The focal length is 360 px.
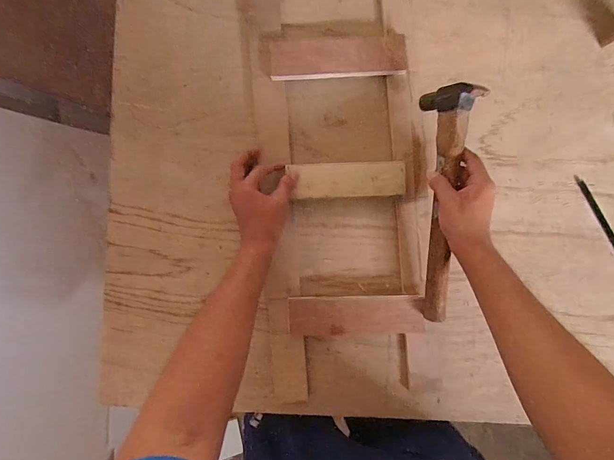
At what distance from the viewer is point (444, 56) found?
548 millimetres

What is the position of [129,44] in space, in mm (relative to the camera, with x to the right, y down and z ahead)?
(-267, -277, 542)

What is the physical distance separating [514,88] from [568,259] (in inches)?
10.60

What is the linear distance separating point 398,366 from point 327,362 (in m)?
0.106

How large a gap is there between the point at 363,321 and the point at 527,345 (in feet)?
0.713

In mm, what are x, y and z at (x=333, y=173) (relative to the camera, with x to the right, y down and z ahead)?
(37, -81, 521)

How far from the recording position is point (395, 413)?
21.35 inches

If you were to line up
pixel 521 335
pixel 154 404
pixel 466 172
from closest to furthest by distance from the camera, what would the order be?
pixel 154 404 < pixel 521 335 < pixel 466 172

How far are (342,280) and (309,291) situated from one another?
5.3cm

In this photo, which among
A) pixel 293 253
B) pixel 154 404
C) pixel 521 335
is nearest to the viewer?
pixel 154 404

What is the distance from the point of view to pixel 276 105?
539 millimetres

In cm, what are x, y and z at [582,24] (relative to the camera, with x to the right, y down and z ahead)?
(41.7, -31.2, 56.1)

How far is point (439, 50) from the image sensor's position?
54.9 centimetres

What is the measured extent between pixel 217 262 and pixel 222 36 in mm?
340

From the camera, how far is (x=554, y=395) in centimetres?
33.8

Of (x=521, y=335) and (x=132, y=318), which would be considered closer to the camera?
(x=521, y=335)

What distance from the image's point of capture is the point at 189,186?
54.7cm

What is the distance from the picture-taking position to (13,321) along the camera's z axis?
813mm

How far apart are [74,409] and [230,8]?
1.039 metres

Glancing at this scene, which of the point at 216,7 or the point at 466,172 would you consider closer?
the point at 466,172

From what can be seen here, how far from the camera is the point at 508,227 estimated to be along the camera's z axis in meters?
0.544

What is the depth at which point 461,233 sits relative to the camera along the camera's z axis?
43.0 centimetres
